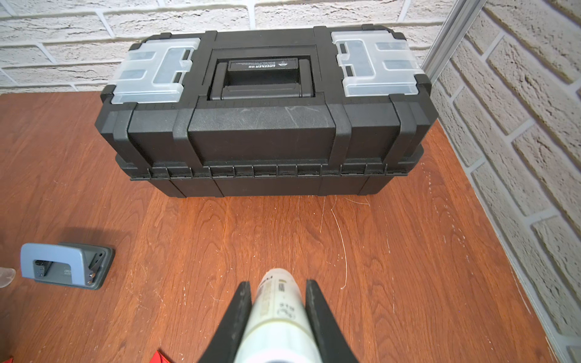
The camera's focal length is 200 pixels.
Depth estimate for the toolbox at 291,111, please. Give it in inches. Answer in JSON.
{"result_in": 9}
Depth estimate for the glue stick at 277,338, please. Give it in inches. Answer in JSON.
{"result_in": 2}
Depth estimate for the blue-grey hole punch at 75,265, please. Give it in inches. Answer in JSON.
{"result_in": 11}
